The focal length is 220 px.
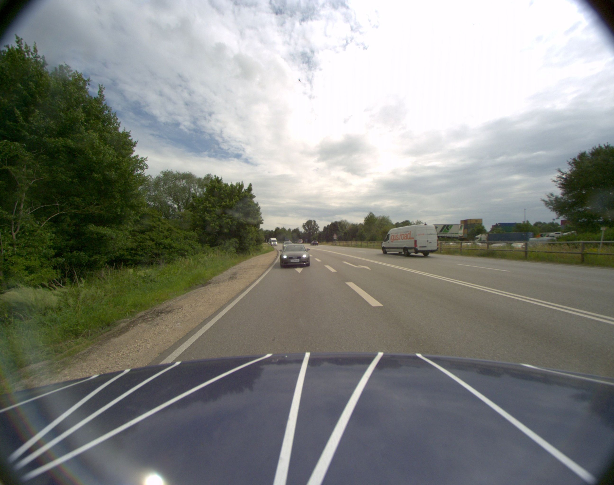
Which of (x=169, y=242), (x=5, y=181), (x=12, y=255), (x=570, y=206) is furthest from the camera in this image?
(x=570, y=206)

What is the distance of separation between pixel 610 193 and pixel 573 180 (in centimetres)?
566

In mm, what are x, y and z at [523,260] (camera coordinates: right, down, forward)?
(13419, 963, 13410)

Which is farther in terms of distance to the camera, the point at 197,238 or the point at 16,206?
the point at 197,238

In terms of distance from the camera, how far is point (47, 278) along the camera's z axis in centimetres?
661

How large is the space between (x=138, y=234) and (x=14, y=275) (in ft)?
38.5

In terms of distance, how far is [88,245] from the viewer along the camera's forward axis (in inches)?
339

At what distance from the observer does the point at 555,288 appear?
262 inches

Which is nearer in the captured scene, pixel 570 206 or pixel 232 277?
pixel 232 277

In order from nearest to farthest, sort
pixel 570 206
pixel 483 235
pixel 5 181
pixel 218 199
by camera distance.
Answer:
1. pixel 5 181
2. pixel 218 199
3. pixel 570 206
4. pixel 483 235

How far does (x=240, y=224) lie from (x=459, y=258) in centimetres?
2195

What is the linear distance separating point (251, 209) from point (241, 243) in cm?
481

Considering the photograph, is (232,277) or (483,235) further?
(483,235)

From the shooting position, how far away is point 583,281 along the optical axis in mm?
7468

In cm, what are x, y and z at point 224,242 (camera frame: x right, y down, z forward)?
(-1043, -33, 2704)

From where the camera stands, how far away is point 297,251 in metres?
15.4

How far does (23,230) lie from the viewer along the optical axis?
6.75m

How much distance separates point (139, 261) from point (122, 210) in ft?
20.3

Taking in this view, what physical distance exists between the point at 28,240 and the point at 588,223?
46959mm

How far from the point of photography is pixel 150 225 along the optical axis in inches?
650

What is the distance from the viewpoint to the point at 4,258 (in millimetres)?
6288

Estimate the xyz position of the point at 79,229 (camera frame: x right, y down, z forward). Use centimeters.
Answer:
(-910, -60, 859)

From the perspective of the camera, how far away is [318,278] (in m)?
9.82
